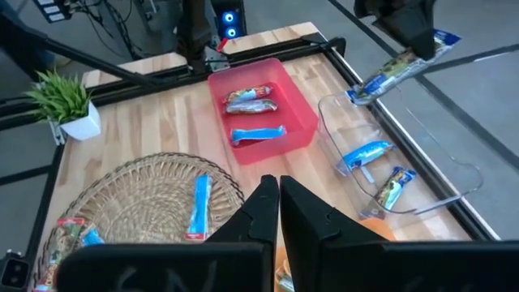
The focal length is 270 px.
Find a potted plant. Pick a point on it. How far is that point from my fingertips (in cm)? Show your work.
Where the fingertips would meet: at (283, 188), depth: about 10.9 cm
Potted plant: at (60, 96), depth: about 54.7 cm
Forward = object depth - fingertip depth = 54.7 - 10.9 = 43.8 cm
Right of the fingertips: about -42.3 cm
Down from the fingertips: about -11.7 cm
Total distance = sqrt(forward^2 + right^2 + down^2) = sqrt(43.8^2 + (-42.3)^2 + (-11.7)^2) = 62.0 cm
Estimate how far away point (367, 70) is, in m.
2.062
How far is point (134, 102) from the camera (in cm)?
71.1
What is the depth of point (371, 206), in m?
0.459
